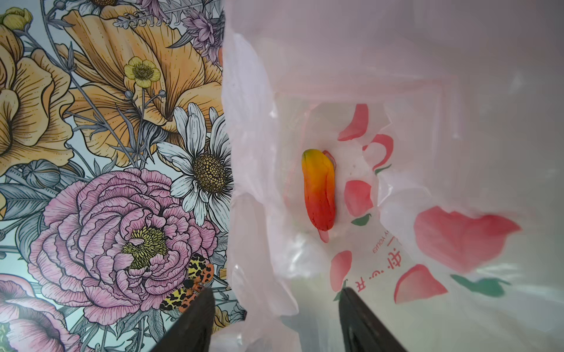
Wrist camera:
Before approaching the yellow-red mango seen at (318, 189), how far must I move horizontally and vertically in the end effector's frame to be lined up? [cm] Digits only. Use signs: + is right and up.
[6.3, -5.7]

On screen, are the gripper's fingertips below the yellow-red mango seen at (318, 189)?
yes

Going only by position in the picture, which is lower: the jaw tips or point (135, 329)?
point (135, 329)

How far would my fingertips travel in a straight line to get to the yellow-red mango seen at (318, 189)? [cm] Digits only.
22.5

